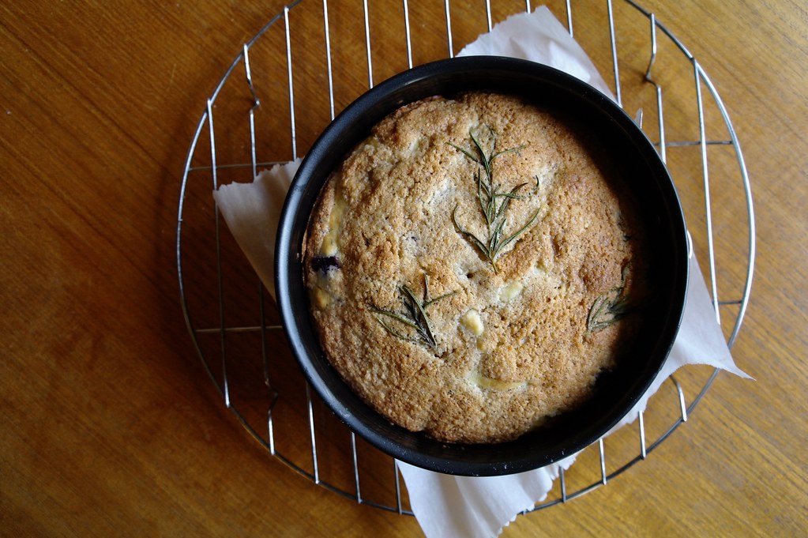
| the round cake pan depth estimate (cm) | 44.4 |
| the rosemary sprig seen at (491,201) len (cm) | 7.2 |
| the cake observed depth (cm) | 42.1 |
